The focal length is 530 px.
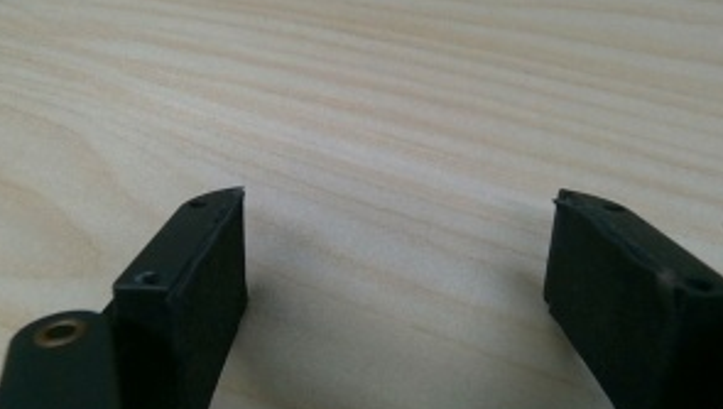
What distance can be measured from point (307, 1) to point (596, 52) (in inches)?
3.15

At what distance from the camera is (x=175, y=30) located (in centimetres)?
14.3

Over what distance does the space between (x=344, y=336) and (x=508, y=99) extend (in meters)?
0.072

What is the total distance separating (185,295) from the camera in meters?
0.063

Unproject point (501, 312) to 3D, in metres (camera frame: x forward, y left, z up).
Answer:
(0.106, -0.027, -0.021)

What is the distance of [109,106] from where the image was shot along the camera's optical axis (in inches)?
5.09

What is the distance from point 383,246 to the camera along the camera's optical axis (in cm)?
11.2

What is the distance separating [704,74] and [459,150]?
70mm

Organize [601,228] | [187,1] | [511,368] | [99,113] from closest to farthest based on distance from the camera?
[601,228]
[511,368]
[99,113]
[187,1]

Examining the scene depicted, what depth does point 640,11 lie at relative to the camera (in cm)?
14.9

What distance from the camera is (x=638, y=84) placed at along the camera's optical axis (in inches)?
5.35

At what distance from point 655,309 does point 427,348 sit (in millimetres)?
45

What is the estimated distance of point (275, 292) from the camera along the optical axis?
0.351ft

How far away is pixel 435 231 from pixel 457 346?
2.4 centimetres

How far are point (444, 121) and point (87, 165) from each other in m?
0.085

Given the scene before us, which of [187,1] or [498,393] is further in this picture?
[187,1]

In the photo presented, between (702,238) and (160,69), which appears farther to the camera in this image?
(160,69)

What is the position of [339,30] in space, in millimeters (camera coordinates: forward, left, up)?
(144, 6, 48)

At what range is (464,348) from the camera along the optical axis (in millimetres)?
102

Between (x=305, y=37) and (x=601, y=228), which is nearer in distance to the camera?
(x=601, y=228)

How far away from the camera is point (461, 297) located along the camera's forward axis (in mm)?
107

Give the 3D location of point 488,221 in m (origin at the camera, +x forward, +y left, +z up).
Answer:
(0.116, -0.027, -0.004)

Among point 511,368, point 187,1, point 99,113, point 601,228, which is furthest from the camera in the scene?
point 187,1
